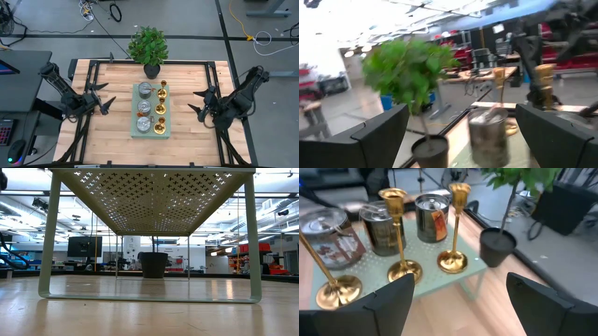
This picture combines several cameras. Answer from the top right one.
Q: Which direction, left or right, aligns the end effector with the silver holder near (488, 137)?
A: right
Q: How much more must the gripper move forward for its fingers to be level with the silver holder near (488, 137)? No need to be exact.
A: 0.12 metres
